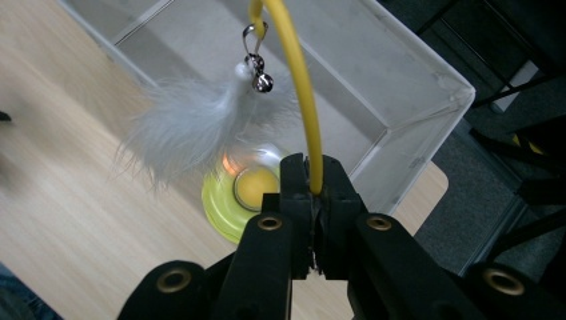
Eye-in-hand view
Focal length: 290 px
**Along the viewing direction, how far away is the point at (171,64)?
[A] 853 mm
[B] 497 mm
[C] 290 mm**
B

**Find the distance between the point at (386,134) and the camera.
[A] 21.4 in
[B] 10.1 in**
A

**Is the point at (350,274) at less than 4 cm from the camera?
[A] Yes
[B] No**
B

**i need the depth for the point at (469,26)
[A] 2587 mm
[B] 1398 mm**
B

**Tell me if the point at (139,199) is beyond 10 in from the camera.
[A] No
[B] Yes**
B

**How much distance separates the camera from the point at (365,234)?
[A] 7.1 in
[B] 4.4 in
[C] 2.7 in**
C

